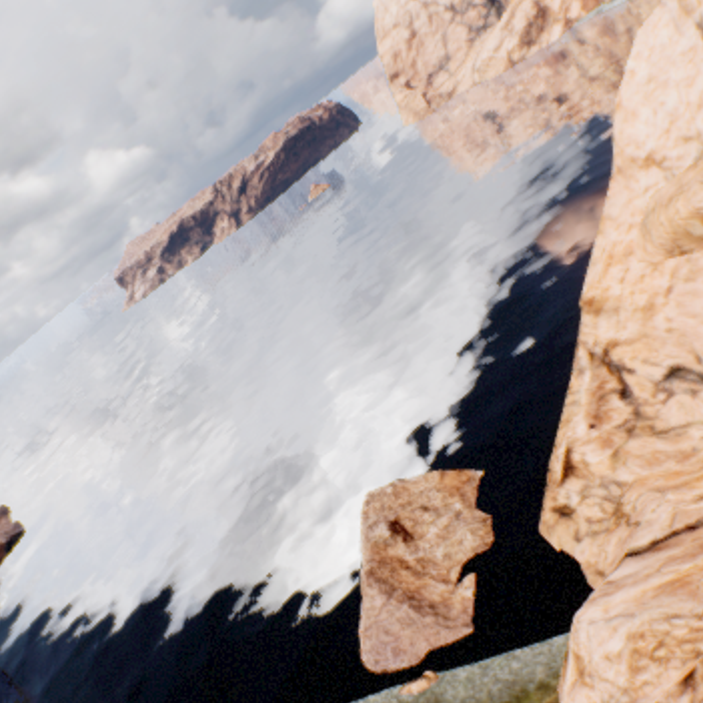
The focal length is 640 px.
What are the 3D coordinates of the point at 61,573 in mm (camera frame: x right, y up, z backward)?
(-33375, -25593, -68300)

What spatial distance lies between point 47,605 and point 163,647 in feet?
85.4

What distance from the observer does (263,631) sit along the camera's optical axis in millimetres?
41108

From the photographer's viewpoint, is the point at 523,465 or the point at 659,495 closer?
the point at 659,495

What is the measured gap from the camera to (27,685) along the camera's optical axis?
52.7 metres

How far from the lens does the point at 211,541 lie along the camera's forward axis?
54662 mm

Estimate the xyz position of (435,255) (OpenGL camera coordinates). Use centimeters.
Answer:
(943, 1105, -7882)

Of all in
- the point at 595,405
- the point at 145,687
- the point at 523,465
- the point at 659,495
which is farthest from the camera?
the point at 145,687

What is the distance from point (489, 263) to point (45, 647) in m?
57.8

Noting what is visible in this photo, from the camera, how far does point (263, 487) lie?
57.1 m

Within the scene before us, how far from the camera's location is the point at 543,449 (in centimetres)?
4062

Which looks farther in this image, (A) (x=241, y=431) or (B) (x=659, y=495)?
(A) (x=241, y=431)

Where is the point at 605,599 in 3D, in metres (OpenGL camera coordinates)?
(9.01, -9.06, -23.88)

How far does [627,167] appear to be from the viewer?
3136 cm

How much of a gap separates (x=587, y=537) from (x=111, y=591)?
45197 millimetres

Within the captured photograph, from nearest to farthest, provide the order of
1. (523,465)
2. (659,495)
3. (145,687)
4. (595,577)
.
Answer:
(659,495) < (595,577) < (523,465) < (145,687)

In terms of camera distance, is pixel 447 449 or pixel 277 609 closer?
pixel 277 609

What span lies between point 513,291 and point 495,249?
37.0 feet

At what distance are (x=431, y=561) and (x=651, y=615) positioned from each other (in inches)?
696

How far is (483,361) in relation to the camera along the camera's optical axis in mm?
53013

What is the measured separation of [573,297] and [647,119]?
24.4 meters

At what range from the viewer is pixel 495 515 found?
38.3 metres

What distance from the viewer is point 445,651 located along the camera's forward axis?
32.3m
